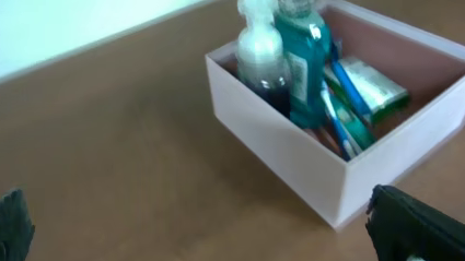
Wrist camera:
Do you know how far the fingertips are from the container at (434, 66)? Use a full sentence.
Right now, the container at (434, 66) is 37.1 cm from the gripper tips.
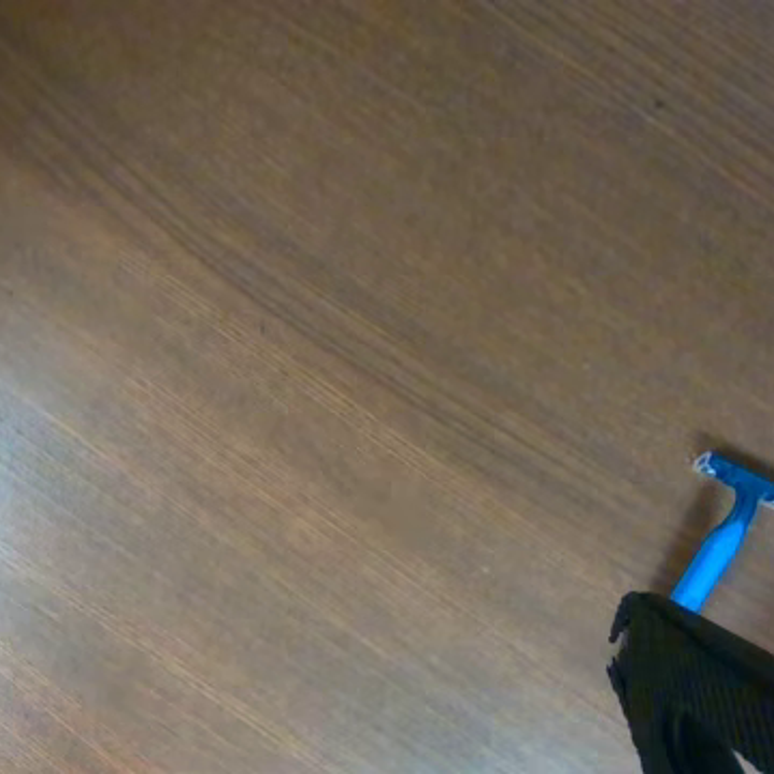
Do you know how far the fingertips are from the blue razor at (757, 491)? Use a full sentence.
Right now, the blue razor at (757, 491) is 29.7 cm from the gripper tips.
